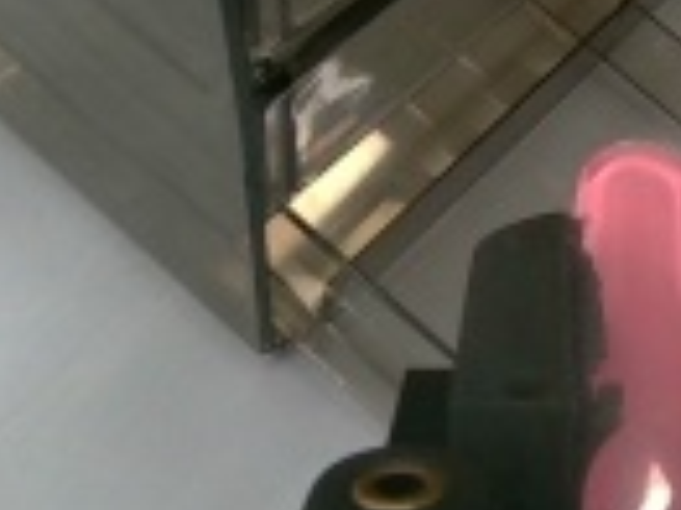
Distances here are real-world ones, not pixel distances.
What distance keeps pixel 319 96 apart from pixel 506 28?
68 millimetres

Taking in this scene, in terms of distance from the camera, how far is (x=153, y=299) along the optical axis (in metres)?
0.186

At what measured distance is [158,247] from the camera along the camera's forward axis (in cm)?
17.9

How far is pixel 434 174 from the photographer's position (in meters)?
0.185

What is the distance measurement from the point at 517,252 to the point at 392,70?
51mm

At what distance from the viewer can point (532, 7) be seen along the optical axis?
19.1 centimetres

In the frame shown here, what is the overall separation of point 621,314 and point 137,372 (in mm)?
97

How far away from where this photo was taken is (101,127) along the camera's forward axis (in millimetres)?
155

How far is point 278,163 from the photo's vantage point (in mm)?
134

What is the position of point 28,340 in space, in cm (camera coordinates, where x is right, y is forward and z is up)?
(-4.6, 18.2, -1.3)

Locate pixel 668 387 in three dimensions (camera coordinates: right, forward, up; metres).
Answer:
(0.029, 0.097, -0.012)

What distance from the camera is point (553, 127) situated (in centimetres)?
20.2

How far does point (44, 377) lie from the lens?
0.180 m

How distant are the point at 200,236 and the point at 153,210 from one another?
1.1 centimetres

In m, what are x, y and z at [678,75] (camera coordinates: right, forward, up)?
(0.064, 0.207, 0.034)

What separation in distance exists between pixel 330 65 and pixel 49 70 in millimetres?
45

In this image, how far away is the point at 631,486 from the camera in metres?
0.095
